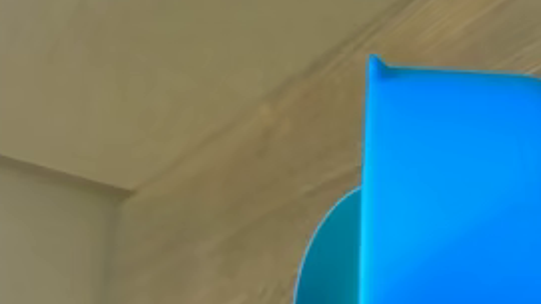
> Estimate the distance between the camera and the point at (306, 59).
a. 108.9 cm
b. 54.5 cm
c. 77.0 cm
c. 77.0 cm
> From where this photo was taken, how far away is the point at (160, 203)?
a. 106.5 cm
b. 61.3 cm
a. 106.5 cm
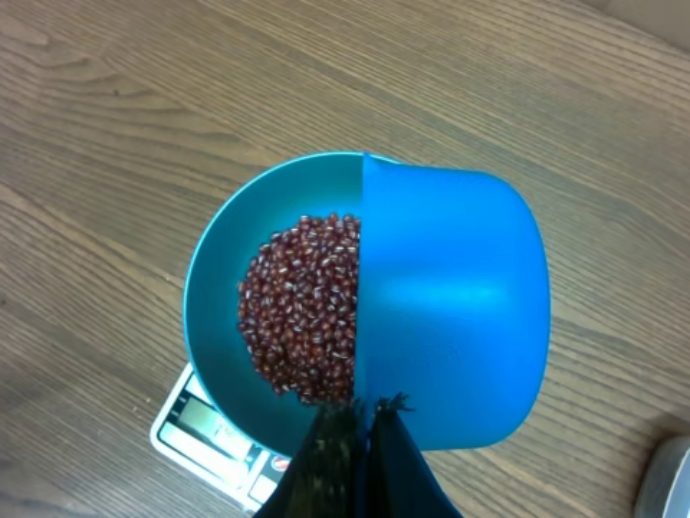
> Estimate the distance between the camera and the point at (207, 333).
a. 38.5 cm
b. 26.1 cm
b. 26.1 cm
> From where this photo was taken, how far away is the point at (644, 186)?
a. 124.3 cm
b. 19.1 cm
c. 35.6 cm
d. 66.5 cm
c. 35.6 cm
